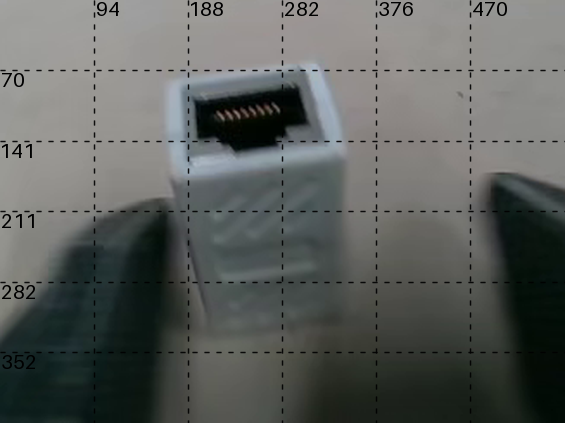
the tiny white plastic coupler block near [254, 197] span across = 0.022 m
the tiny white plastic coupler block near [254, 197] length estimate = 0.037 m
